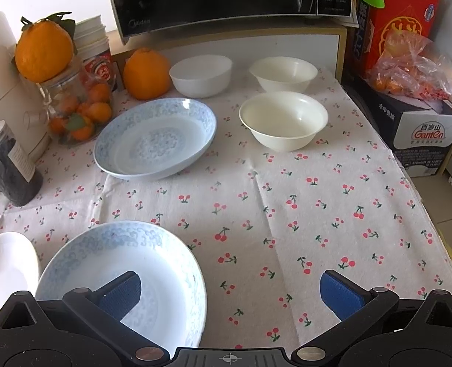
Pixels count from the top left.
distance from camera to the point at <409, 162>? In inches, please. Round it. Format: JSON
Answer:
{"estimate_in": 25}
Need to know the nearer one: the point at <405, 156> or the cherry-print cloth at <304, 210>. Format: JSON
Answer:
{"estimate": "cherry-print cloth at <304, 210>"}
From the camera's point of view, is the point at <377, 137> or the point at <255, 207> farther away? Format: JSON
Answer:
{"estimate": "point at <377, 137>"}
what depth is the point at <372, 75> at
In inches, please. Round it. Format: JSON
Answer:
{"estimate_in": 24}
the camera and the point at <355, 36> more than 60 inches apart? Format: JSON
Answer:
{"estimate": false}
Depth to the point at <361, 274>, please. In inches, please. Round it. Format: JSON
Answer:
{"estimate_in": 9}
